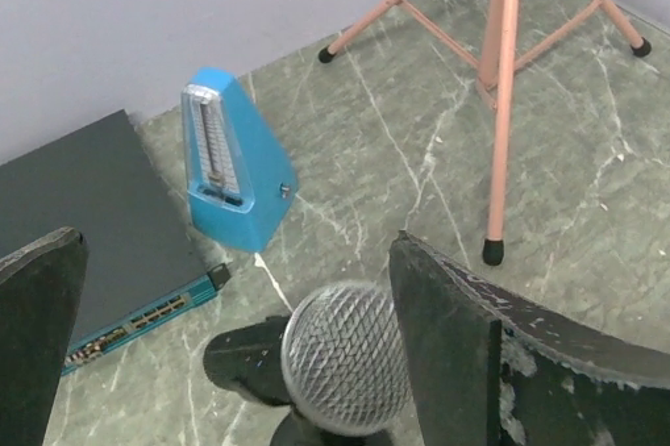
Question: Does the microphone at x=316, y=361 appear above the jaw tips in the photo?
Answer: No.

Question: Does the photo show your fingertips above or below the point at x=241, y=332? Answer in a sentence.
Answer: In the photo, the fingertips are above the point at x=241, y=332.

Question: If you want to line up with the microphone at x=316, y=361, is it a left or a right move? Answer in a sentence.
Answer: The microphone at x=316, y=361 is positioned to the gripper's right.

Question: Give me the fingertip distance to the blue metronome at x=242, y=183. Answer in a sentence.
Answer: Measured from the fingertips, the blue metronome at x=242, y=183 is 17.0 inches away.

